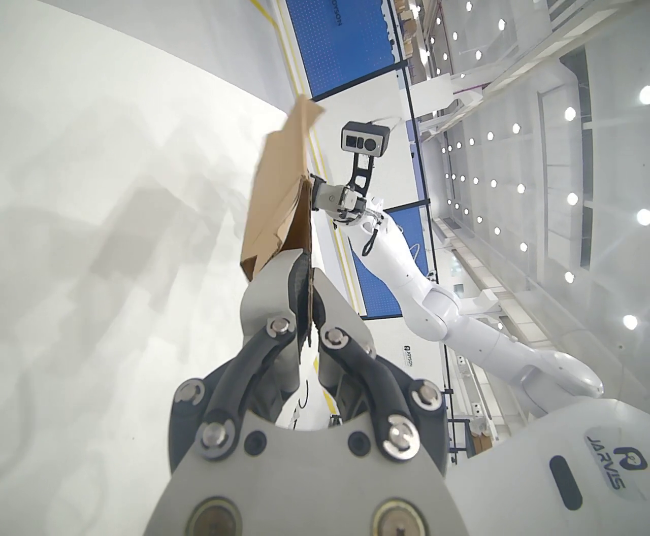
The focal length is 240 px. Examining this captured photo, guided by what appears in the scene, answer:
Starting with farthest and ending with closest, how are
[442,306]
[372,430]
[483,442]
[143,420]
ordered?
1. [483,442]
2. [442,306]
3. [143,420]
4. [372,430]

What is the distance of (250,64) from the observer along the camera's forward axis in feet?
5.895

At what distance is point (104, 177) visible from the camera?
0.665 ft

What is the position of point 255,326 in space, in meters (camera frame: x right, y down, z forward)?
(-0.022, 0.021, 0.096)

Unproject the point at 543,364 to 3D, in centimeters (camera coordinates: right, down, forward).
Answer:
(47.2, 18.6, 46.3)

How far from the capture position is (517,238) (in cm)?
489.5

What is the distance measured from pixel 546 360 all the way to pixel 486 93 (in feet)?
20.201

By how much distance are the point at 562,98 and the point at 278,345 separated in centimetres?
575.0

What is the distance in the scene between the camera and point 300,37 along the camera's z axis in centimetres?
251.2

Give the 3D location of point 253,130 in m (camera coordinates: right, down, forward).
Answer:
(-0.108, -0.271, 0.455)

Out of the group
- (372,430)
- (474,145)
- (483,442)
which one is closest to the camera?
(372,430)

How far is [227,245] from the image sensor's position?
0.348m

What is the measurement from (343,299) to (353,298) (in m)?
3.415

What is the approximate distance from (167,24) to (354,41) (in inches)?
83.13

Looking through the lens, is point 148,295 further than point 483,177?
No

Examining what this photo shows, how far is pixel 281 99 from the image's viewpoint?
225.7 centimetres

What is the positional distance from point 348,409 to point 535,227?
6183 mm

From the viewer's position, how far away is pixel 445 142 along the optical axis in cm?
586.1

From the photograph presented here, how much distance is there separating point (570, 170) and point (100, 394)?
5704mm

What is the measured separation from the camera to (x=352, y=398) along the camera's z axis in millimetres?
81

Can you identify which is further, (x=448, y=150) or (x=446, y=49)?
(x=448, y=150)

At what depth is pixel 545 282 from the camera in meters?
4.420
